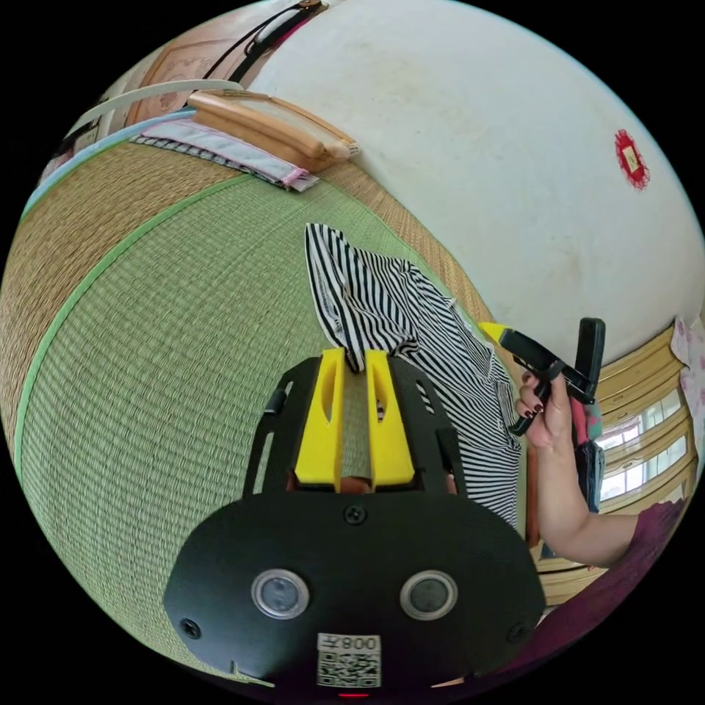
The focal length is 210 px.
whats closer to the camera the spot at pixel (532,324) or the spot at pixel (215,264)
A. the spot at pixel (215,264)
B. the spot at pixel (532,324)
A
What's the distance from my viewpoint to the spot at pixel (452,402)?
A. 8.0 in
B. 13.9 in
B
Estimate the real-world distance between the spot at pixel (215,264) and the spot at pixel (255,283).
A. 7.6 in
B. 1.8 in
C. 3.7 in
B
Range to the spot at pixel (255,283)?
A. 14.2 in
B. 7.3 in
B
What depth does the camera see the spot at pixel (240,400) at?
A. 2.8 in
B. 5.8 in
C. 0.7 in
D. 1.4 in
B
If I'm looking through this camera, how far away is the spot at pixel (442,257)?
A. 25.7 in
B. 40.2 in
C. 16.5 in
A
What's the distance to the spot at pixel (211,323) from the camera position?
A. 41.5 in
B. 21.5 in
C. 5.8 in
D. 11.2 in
C
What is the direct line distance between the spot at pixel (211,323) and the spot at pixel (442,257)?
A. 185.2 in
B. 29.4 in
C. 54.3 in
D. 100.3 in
B
